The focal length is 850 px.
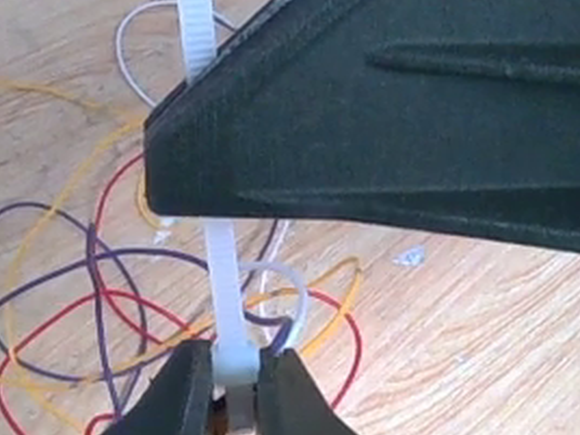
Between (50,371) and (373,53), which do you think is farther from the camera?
(50,371)

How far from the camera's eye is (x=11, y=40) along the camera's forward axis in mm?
403

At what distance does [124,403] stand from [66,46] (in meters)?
0.178

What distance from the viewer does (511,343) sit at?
400mm

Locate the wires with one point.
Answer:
(50, 323)

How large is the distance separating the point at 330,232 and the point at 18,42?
17.4 centimetres

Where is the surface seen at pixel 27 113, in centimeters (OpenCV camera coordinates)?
(-12.1, -4.8, 38.7)

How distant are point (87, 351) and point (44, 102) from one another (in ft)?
0.401

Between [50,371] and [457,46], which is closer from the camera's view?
[457,46]

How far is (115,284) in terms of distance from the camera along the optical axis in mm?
362

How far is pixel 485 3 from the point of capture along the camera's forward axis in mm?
112

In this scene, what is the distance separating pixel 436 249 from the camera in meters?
0.412

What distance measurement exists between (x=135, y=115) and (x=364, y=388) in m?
0.165

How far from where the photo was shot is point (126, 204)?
38.0 centimetres

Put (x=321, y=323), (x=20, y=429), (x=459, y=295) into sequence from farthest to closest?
1. (x=459, y=295)
2. (x=321, y=323)
3. (x=20, y=429)

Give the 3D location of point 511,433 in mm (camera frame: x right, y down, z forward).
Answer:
(99, 97, 380)

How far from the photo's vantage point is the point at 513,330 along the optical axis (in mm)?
403

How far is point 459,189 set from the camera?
125 millimetres
